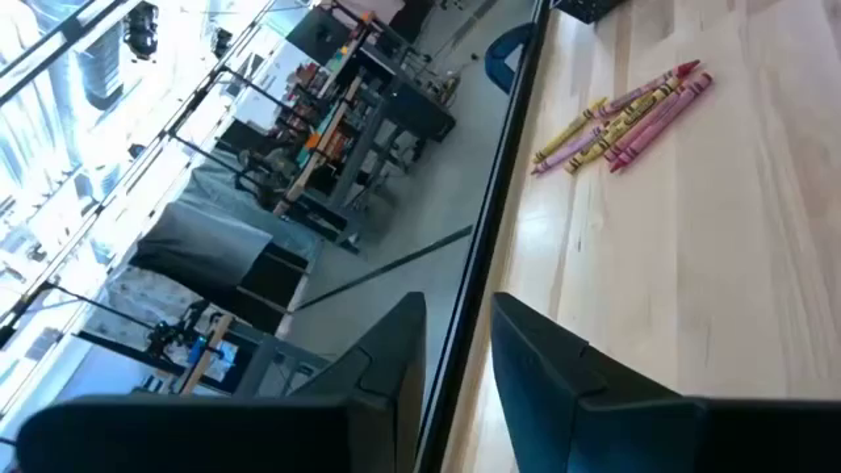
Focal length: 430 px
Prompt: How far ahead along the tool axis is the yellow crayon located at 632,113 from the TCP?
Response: The yellow crayon located at 632,113 is 27.1 centimeters ahead.

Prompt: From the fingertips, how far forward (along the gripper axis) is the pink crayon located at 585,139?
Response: About 30.8 centimeters, forward only.

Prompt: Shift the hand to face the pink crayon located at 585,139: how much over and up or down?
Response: Shift it 14.0 centimeters to the right and 0.8 centimeters up.

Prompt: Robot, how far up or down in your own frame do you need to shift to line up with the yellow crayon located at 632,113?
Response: Move 3.4 centimeters up.

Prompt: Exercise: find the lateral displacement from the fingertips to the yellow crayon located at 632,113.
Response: 16.3 centimeters to the right, roughly.

